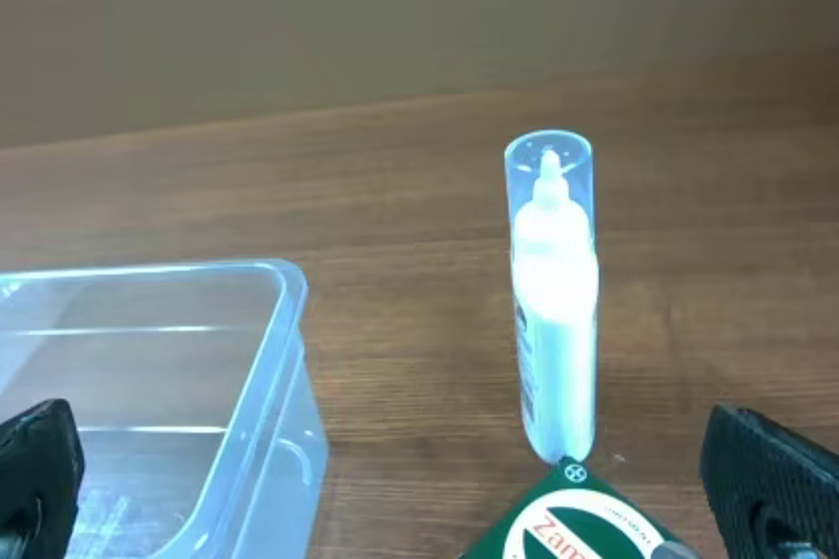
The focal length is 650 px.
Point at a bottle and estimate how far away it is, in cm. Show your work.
Position in the image: (549, 295)
Edge pixels: (516, 298), (598, 293)
Span in pixels = √((598 − 516)² + (298 − 293)²) = 82 px
Physical span ≈ 2.8 cm
Depth = focal length × physical span / span in pixels = 650 × 2.8 / 82 = 22.2 cm
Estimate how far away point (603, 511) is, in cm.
22.4
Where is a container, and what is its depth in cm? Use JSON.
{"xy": [163, 345], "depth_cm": 29.8}
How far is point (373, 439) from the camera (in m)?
0.301
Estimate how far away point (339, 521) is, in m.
0.269
